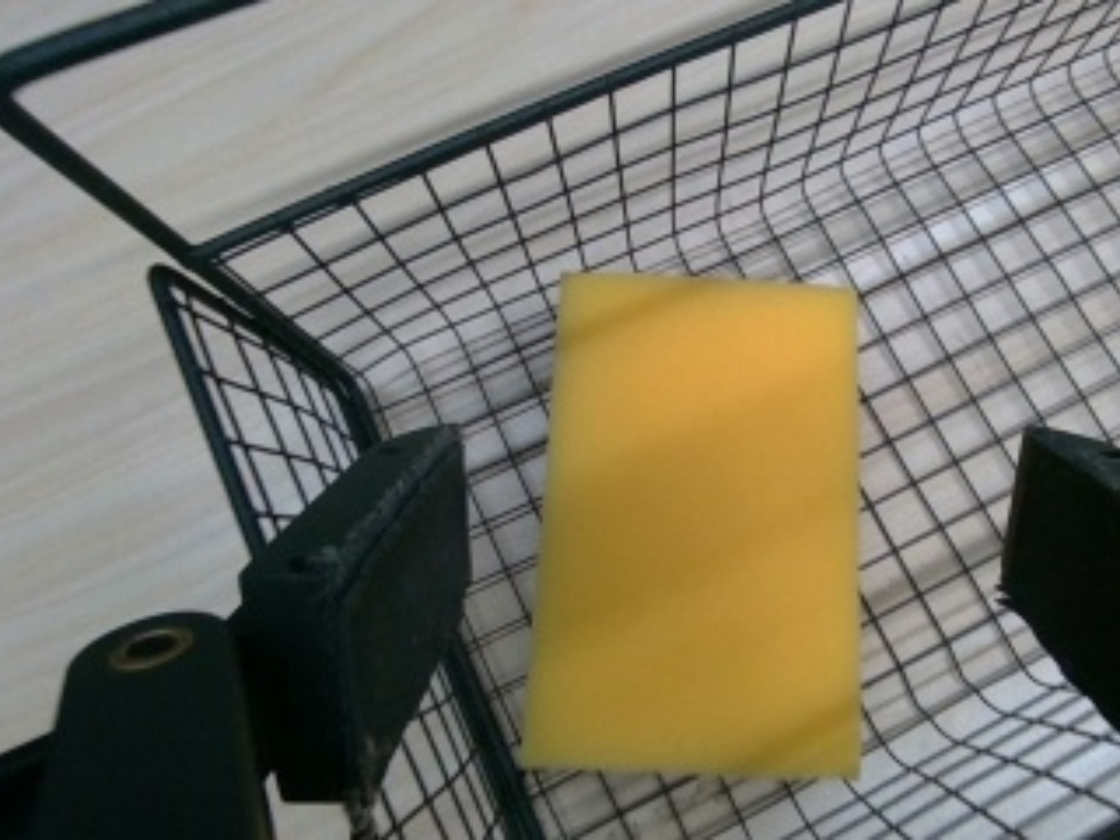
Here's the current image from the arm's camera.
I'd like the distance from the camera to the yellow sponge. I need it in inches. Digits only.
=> 6.2
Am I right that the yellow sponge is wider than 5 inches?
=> no
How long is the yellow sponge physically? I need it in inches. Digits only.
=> 4.2
